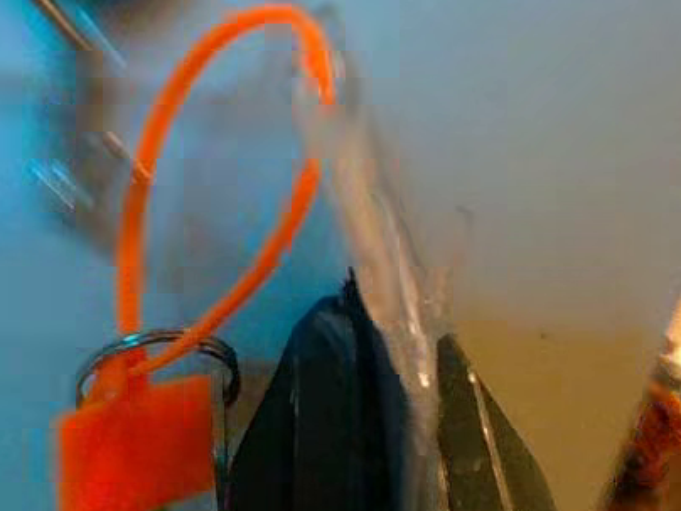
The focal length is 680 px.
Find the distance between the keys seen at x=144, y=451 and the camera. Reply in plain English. The depth of the keys seen at x=144, y=451 is 3.5 in.
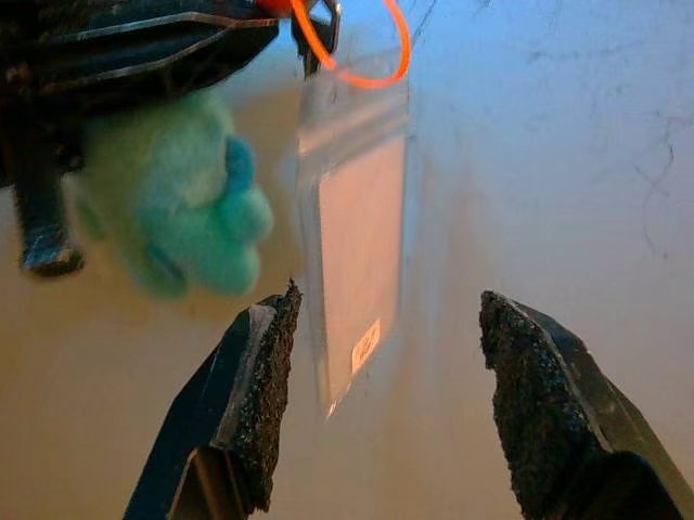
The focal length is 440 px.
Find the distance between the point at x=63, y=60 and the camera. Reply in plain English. The depth of the point at x=63, y=60 is 4.0 in.
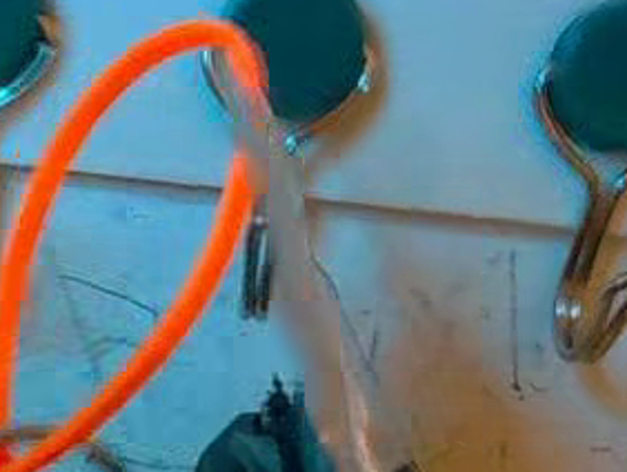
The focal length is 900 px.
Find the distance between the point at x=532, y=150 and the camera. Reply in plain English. The depth of the point at x=532, y=150 is 5.1 in.
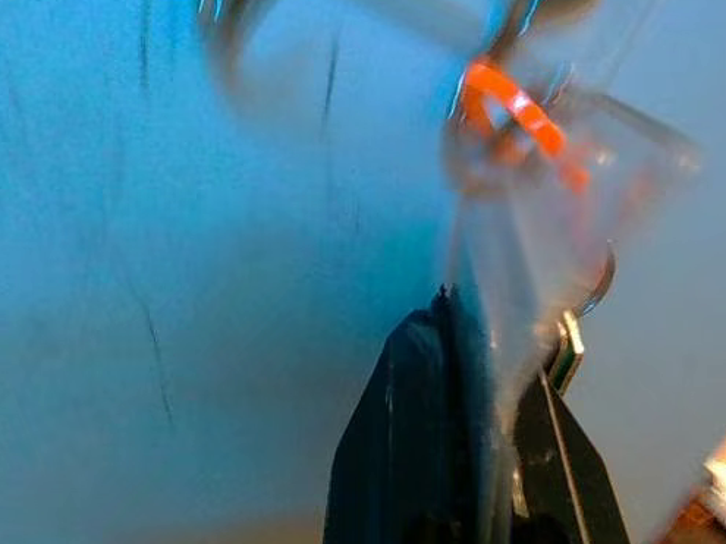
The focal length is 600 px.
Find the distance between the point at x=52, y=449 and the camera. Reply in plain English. The depth of the point at x=52, y=449 is 3.9 in.
